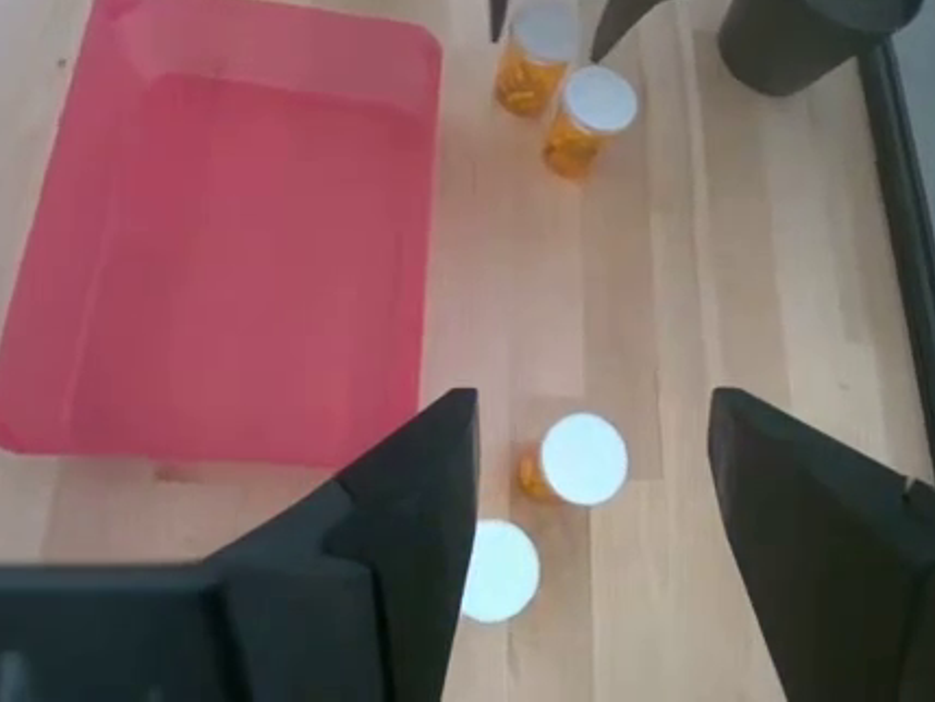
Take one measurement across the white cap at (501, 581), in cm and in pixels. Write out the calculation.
True size ≈ 4.4 cm
Edge pixels: (493, 622), (513, 524)
Apparent size = √((513 - 493)² + (622 - 524)²) = 100 px
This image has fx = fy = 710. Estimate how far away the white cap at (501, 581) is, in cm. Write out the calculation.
Depth = focal length × true size / apparent size = 710 × 4.4 / 100 = 31.2 cm
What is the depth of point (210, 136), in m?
0.431
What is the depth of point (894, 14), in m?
0.458
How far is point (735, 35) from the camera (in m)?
0.513
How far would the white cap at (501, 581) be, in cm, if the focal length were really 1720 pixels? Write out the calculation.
Depth = focal length × true size / apparent size = 1720 × 4.4 / 100 = 75.7 cm
